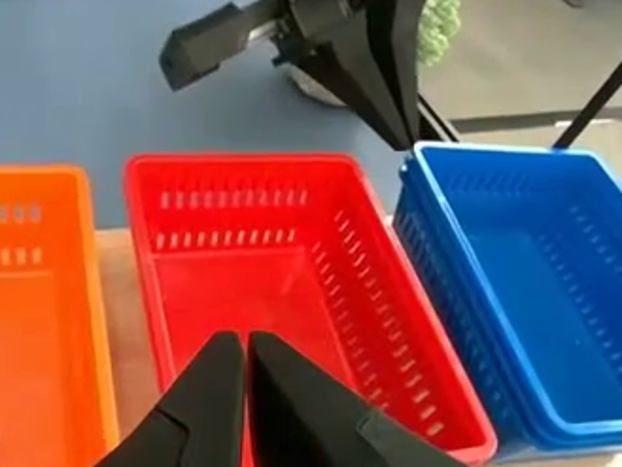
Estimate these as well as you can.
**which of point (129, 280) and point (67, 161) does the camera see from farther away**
point (67, 161)

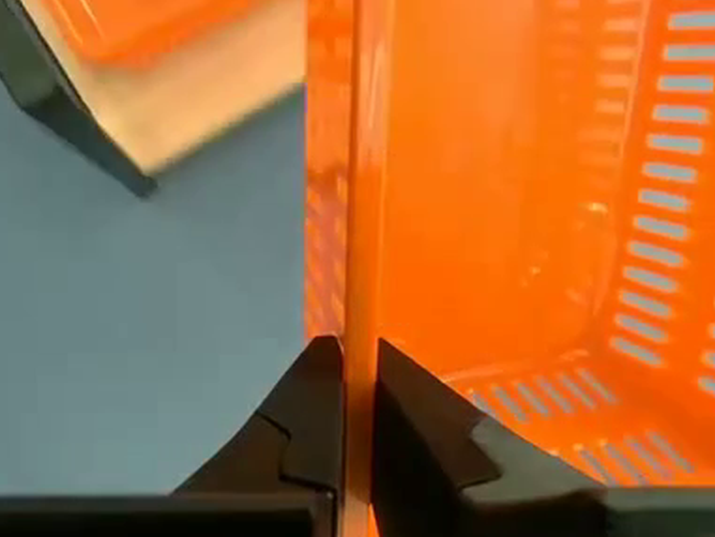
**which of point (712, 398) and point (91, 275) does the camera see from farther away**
point (91, 275)

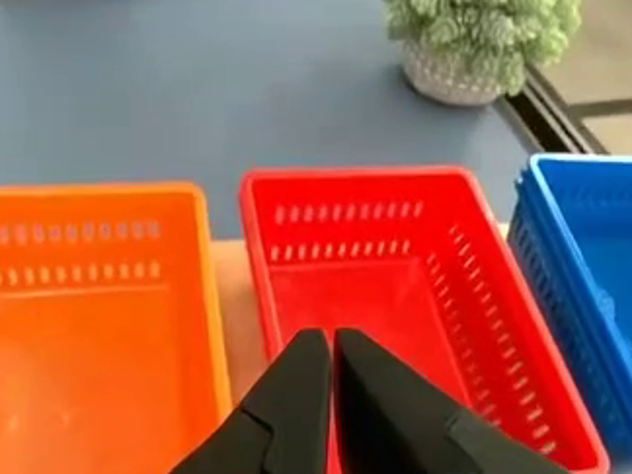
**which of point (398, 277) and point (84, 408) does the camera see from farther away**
point (398, 277)

